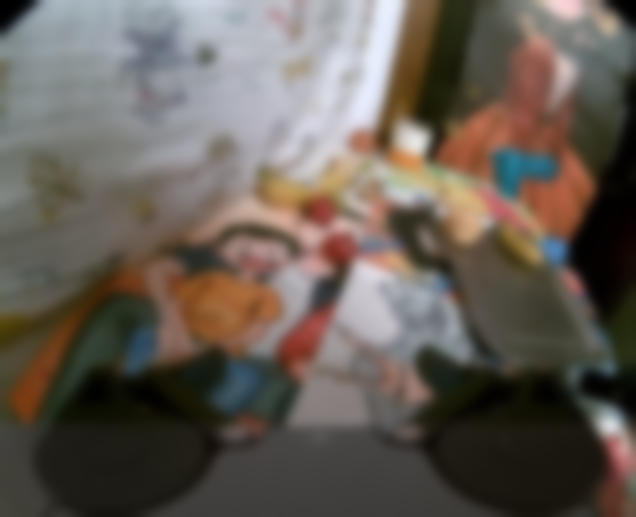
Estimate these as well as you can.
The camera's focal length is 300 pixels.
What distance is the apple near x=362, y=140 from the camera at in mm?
Maybe 600 millimeters.
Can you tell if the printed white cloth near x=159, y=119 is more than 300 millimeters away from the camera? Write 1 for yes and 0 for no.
0
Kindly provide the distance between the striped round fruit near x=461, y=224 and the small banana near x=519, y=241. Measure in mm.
~117 millimeters
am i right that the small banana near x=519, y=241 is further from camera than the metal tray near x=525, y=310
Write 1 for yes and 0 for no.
1
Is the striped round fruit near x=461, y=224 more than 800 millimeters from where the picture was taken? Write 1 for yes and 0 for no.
0
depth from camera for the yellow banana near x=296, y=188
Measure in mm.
316 millimeters from the camera.
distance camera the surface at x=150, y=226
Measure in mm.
Its depth is about 170 millimeters.
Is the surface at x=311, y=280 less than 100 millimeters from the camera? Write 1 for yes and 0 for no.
0
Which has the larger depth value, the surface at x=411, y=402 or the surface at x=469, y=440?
Looks like the surface at x=411, y=402.
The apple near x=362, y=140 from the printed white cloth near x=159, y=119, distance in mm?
About 540 millimeters, straight-line.
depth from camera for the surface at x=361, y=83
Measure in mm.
Roughly 598 millimeters.
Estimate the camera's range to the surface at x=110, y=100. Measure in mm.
Roughly 101 millimeters.
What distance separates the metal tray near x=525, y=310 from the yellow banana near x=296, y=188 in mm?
About 290 millimeters apart.
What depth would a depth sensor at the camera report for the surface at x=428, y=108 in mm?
I'd estimate 756 millimeters.
